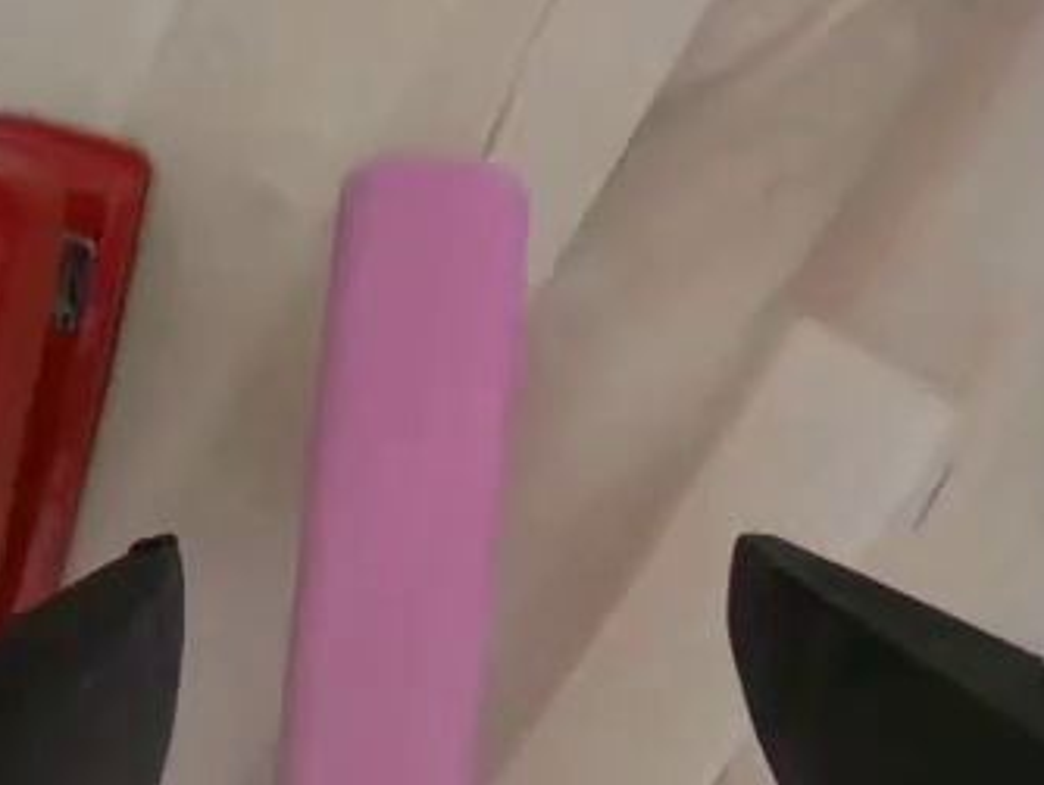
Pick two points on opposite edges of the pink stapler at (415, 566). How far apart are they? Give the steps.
Physical size ≈ 3.0 cm
Edge pixels: (303, 554), (489, 574)
Size in the image = √((489 − 303)² + (574 − 554)²) = 187 px
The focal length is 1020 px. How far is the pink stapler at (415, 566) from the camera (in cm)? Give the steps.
Depth = focal length × physical size ÷ size in the image = 1020 × 3.0 ÷ 187 = 16.4 cm
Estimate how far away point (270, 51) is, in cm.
21.6
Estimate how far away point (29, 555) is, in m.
0.211
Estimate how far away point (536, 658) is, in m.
0.227
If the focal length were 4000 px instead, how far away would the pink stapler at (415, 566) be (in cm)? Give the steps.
Depth = focal length × physical size ÷ size in the image = 4000 × 3.0 ÷ 187 = 64.2 cm
